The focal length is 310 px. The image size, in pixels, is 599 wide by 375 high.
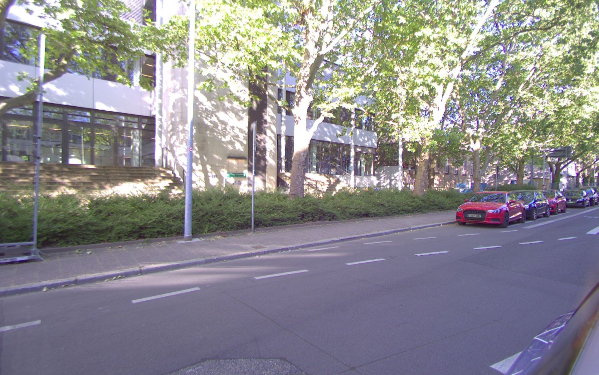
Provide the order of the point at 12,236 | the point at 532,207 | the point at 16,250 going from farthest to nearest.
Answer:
the point at 532,207, the point at 12,236, the point at 16,250

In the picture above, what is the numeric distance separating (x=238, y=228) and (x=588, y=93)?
98.8 ft

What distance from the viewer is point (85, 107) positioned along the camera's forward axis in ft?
57.7

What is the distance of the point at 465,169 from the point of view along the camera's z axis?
55.8m

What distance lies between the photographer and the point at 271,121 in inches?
773

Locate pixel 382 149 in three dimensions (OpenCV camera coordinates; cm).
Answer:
(1256, -474, 4463)

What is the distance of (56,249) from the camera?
6.39m

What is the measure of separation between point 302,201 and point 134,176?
27.8 ft

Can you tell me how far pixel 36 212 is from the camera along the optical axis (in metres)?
5.88

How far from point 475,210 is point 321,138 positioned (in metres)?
18.2

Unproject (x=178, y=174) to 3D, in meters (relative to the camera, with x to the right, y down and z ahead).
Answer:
(-6.25, -0.47, 16.54)

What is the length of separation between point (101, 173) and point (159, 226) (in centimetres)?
815

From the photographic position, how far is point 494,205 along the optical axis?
12.0 meters

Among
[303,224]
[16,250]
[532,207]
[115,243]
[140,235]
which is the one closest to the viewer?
[16,250]

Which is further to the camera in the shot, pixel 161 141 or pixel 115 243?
pixel 161 141

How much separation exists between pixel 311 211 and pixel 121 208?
5932 mm

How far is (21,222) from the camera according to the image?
243 inches

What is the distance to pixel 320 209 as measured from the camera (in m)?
11.4

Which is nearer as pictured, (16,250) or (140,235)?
(16,250)

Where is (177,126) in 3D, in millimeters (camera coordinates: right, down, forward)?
(-6314, -2940, 16514)

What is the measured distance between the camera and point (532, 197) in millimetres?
15697

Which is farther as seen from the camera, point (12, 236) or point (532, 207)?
point (532, 207)

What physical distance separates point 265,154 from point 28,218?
45.1 feet
